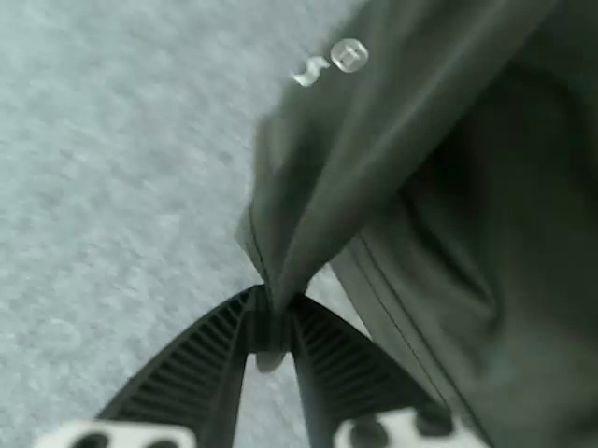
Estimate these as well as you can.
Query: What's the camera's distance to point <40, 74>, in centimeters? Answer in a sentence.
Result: The distance from the camera to point <40, 74> is 23.1cm.
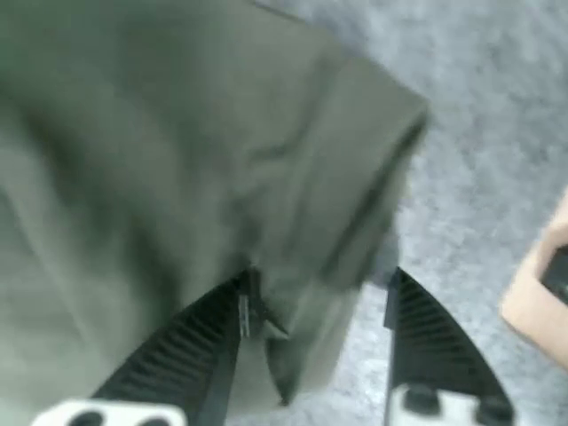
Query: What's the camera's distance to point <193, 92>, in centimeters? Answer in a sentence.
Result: The distance from the camera to point <193, 92> is 9.2cm.
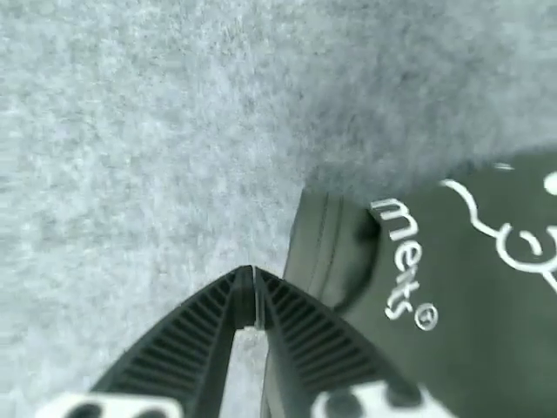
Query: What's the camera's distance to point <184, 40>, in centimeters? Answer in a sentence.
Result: The distance from the camera to point <184, 40> is 17.3cm.
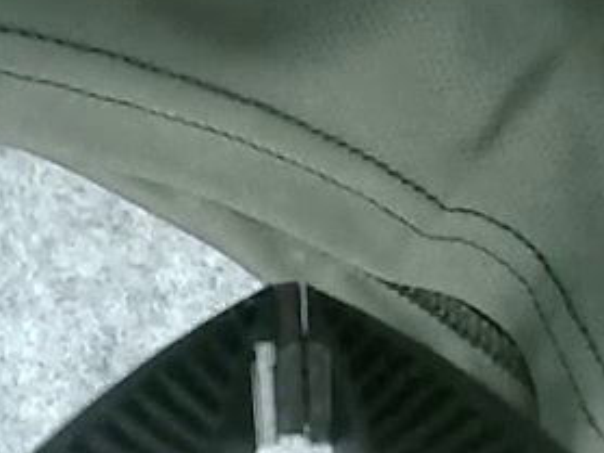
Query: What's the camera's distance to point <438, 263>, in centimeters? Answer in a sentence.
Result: The distance from the camera to point <438, 263> is 15.9cm.
